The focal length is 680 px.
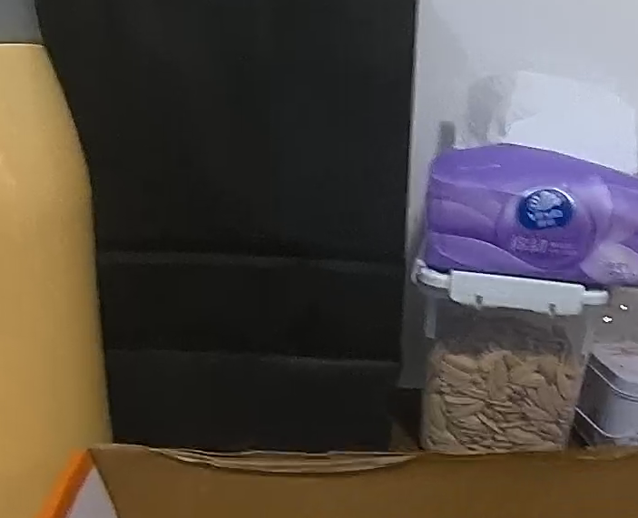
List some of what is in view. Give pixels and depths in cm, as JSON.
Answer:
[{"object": "seed jar", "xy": [500, 377], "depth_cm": 40.0}, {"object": "open cardboard box", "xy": [418, 513], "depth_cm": 29.4}, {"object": "black paper bag", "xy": [246, 178], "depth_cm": 40.1}]

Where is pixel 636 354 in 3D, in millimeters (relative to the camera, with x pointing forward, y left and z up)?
(449, -229, -62)

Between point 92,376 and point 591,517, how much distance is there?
0.869 ft

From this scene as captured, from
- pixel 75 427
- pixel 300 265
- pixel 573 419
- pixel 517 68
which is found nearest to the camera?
pixel 75 427

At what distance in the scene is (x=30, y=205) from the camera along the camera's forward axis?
283mm

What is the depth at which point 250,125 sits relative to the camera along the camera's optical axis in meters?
0.395

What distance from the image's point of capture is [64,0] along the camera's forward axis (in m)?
0.385

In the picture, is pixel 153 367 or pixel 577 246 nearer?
pixel 577 246

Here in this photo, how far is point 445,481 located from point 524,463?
0.038 meters

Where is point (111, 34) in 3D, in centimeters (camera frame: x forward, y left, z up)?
(38.9, 12.6, 14.2)

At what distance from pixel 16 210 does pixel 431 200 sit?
0.227 meters

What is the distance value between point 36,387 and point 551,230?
0.285 meters

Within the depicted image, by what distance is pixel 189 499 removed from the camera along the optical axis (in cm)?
28.7

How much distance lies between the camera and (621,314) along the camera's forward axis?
0.480 m

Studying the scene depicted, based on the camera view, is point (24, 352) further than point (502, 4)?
No

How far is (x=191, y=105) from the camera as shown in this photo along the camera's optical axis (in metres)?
0.395

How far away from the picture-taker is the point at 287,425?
1.390 feet

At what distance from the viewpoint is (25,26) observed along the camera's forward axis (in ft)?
0.955
